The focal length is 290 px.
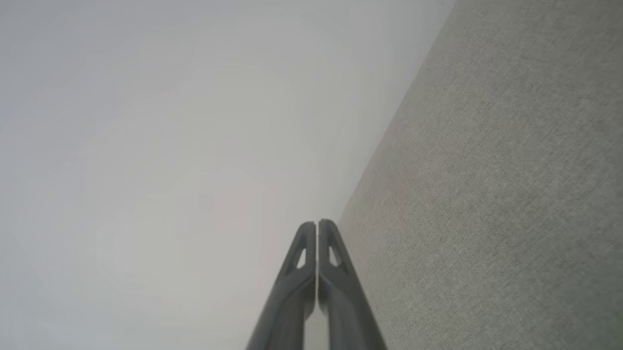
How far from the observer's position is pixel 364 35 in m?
0.532

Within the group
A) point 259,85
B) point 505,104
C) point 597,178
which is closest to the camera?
point 597,178

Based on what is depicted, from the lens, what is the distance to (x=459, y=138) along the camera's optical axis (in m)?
0.237

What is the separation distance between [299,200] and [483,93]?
0.496 meters

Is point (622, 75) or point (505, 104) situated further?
point (505, 104)

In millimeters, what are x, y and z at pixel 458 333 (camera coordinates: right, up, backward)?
(95, -103, -184)

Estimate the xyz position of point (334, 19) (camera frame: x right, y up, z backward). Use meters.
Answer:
(0.041, 0.277, -0.519)

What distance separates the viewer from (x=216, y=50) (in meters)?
0.504

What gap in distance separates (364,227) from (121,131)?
1.542 ft

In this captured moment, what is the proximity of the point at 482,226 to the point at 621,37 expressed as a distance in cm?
12.3

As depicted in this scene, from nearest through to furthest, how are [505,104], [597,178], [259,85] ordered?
[597,178], [505,104], [259,85]

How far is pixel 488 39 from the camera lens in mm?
246

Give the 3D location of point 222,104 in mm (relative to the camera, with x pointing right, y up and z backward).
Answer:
(-161, 128, -531)

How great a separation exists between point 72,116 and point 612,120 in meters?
0.690

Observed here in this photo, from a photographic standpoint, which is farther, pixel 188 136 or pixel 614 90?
pixel 188 136

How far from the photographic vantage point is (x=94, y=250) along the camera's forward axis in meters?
0.653

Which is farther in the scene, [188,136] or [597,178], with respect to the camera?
[188,136]

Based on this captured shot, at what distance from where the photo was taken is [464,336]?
0.589ft

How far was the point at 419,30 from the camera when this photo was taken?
20.81 inches

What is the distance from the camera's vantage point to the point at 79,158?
0.552 m

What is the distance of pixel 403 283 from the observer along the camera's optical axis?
0.827 ft

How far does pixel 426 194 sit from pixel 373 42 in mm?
384

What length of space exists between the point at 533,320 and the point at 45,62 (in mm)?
690
